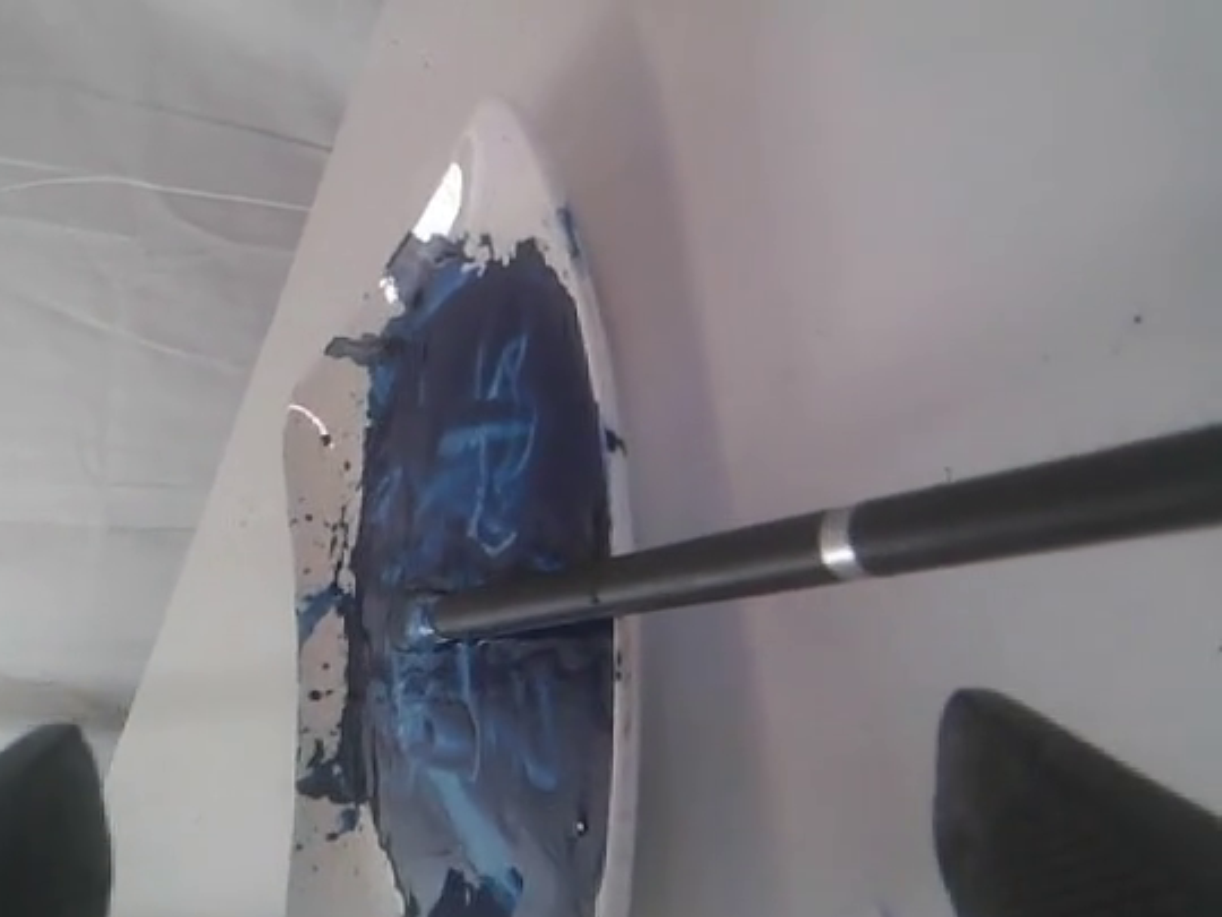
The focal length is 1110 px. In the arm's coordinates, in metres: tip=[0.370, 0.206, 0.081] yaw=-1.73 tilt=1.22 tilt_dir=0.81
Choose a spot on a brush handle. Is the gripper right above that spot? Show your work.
Brush handle: pixel (1159, 485)
Spot straight below the gripper: (1046, 800)
Offset right in the picture ~ 0.050 m
Offset up in the picture ~ 0.030 m
Picture right, in the arm's axes = (cos(yaw), sin(yaw)) = (cos(-1.73), sin(-1.73)) = (-0.159, -0.987)
Picture up, in the arm's axes = (-sin(yaw), cos(yaw)) = (0.987, -0.159)
Move = offset right * picture right + offset up * picture up = 0.050 * (-0.159, -0.987) + 0.030 * (0.987, -0.159) = (0.022, -0.054) m
Goal = tip + move = (0.370, 0.206) + (0.022, -0.054) = (0.392, 0.152) m
Length of the move = sqrt(0.022**2 + (-0.054)**2) = 0.058 m
Lined up (within 0.02 m)? 0.058 >= 0.02, so no
